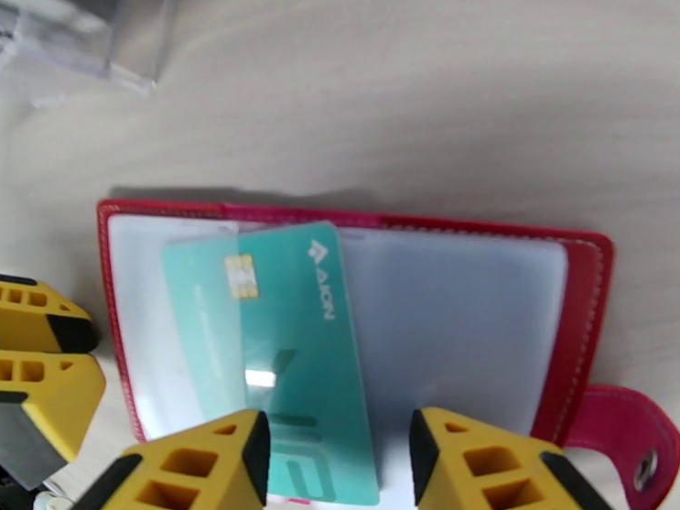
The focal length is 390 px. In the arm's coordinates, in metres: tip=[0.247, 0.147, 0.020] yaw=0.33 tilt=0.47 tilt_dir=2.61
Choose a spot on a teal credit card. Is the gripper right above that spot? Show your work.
Teal credit card: at (285, 349)
Going straight down, the gripper lands at: (357, 424)
Offset right in the image ≈ -0.018 m
Offset up in the image ≈ 0.020 m
Image right, in the arm's axes = (cos(yaw), sin(yaw)) = (cos(0.33), sin(0.33)) = (0.946, 0.324)
Image up, in the arm's axes = (-sin(yaw), cos(yaw)) = (-0.324, 0.946)
Move = offset right × image right + offset up × image up = -0.018 × (0.946, 0.324) + 0.020 × (-0.324, 0.946) = (-0.024, 0.013) m
New position = tip + move = (0.247, 0.147) + (-0.024, 0.013) = (0.223, 0.160) m
Distance to move = √((-0.024)² + 0.013²) = 0.027 m
Lined up (within 0.02 m)? 0.027 ≥ 0.02, so no
